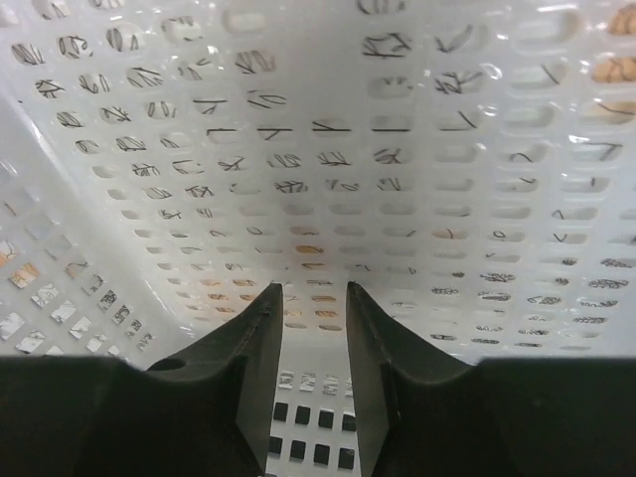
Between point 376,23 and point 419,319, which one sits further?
point 419,319

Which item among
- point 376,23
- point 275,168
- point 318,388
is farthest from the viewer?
point 318,388

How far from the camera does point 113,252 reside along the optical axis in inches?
6.03

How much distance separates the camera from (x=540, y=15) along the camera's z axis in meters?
0.08

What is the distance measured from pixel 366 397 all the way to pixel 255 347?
0.03 meters

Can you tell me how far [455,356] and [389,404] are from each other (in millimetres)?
117

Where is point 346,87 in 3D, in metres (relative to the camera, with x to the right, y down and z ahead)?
(0.007, -0.037, 0.093)

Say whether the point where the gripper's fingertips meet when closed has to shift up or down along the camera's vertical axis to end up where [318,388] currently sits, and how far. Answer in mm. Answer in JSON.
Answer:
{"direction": "down", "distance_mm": 45}

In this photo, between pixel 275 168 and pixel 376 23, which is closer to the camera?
pixel 376 23

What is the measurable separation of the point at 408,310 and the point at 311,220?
56mm

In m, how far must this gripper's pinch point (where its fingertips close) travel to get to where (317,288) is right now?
0.002

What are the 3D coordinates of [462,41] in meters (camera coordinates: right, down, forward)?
(0.031, -0.043, 0.083)

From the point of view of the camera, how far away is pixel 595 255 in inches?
4.60

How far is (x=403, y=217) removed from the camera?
0.12 m

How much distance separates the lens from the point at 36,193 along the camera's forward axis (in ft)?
0.41

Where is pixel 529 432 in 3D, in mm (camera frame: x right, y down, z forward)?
(17, 15, 30)

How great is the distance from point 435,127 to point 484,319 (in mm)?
85

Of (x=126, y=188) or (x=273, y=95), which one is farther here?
(x=126, y=188)

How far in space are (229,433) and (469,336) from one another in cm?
12.1

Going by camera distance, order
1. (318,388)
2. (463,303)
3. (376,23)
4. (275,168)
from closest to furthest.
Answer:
1. (376,23)
2. (275,168)
3. (463,303)
4. (318,388)

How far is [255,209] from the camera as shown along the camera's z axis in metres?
0.13

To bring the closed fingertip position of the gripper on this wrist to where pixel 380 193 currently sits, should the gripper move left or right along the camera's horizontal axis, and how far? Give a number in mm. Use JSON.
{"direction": "right", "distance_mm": 19}

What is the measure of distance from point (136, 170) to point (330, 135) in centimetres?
6.5

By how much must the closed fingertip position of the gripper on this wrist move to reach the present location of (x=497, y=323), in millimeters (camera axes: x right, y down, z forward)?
(71, 12, 1)

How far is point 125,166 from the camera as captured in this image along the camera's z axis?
12.4cm

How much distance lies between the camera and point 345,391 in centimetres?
17.1

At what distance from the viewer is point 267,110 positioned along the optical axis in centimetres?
10.0
